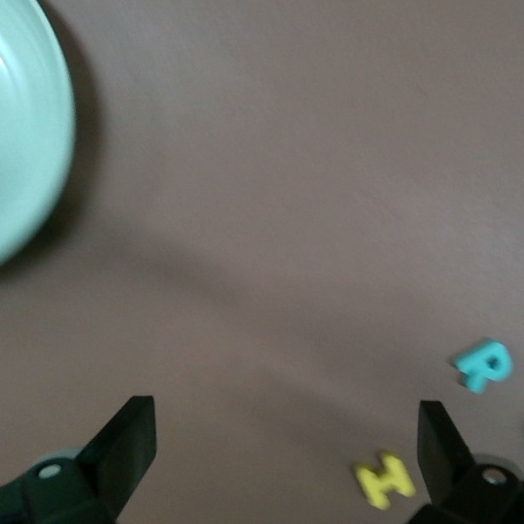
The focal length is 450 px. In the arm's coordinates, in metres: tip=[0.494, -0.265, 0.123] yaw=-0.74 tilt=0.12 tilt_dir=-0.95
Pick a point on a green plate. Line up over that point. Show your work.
Green plate: at (8, 98)
Where the gripper would land: (276, 325)
Gap right in the image ≈ -0.149 m
Gap up in the image ≈ 0.142 m
Image right, in the arm's axes = (cos(yaw), sin(yaw)) = (cos(-0.74), sin(-0.74)) = (0.738, -0.674)
Image up, in the arm's axes = (-sin(yaw), cos(yaw)) = (0.674, 0.738)
Move = gap right × image right + gap up × image up = -0.149 × (0.738, -0.674) + 0.142 × (0.674, 0.738) = (-0.014, 0.205) m
New position = tip + move = (0.494, -0.265) + (-0.014, 0.205) = (0.480, -0.060) m
Length of the move = √((-0.014)² + 0.205²) = 0.205 m
Lined up already (within 0.02 m)? 0.205 ≥ 0.02, so no
